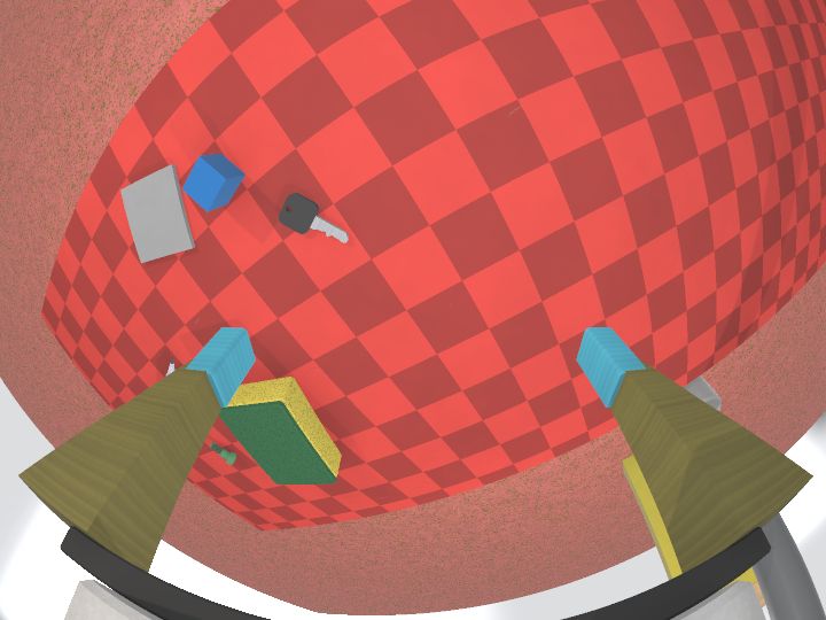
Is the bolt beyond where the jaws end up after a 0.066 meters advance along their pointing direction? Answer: yes
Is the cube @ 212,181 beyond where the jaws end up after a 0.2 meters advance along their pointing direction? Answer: no
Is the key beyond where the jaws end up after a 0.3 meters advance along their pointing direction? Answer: no
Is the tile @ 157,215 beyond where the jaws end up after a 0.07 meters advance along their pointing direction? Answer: yes
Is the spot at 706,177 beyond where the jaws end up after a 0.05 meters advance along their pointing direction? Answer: yes
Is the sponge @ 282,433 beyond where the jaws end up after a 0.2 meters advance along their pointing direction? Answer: no
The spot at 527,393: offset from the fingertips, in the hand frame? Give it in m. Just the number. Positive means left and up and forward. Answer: -0.097, -0.137, 0.130
